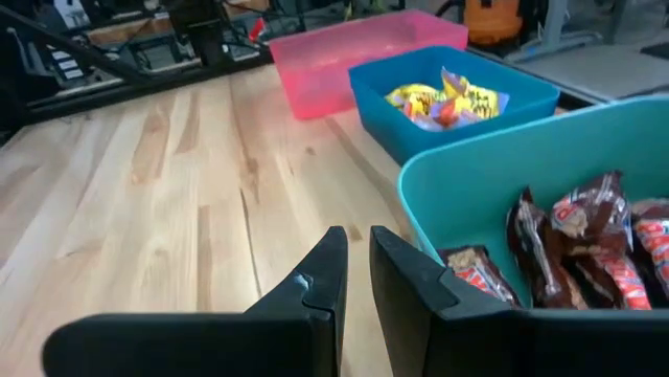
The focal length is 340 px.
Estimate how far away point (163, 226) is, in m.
0.28
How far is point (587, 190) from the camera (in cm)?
21.6
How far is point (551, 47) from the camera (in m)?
2.36
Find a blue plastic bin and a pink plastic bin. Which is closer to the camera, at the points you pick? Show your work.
Blue plastic bin: pixel (412, 67), depth ≈ 41.0 cm
Pink plastic bin: pixel (366, 38), depth ≈ 56.9 cm
Compare the depths: 41.0 < 56.9
Answer: blue plastic bin
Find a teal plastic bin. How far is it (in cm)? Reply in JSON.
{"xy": [463, 179], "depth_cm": 22.3}
